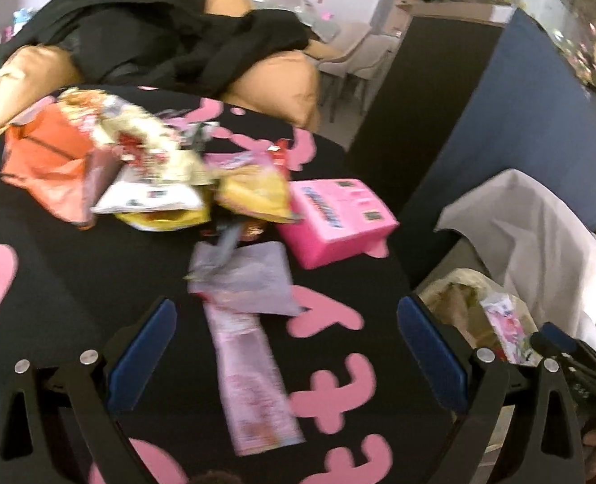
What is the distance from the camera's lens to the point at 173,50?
44.7cm

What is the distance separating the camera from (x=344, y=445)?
0.492 feet

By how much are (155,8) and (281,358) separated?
25.33 inches

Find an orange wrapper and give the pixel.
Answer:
(49, 166)

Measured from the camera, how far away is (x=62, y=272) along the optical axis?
144 millimetres

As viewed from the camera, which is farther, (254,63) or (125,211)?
(254,63)

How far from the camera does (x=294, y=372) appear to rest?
0.581 feet

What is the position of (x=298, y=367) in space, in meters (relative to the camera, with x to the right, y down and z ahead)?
(0.001, 0.089, 0.181)

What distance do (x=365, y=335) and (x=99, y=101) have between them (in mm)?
292

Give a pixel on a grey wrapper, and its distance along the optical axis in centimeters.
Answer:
(248, 278), 21.0 centimeters

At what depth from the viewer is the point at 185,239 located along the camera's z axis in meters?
0.21

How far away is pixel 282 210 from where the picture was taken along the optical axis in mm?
168

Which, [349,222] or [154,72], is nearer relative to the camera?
[349,222]

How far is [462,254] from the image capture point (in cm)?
52.0

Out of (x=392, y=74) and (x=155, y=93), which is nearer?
(x=155, y=93)

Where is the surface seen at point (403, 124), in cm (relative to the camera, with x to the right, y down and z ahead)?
(25.1, -27.0, 57.1)

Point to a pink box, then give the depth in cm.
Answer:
(333, 220), 23.5 cm

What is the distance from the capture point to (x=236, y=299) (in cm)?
18.9

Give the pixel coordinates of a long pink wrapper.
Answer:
(248,377)

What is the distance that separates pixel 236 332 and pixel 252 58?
1.585 feet

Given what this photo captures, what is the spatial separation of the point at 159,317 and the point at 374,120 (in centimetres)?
81.5
